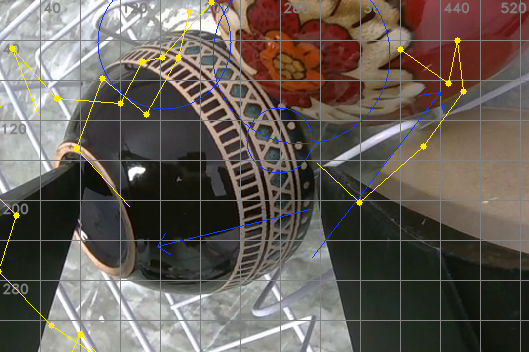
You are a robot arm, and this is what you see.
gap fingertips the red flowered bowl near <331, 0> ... 77 millimeters
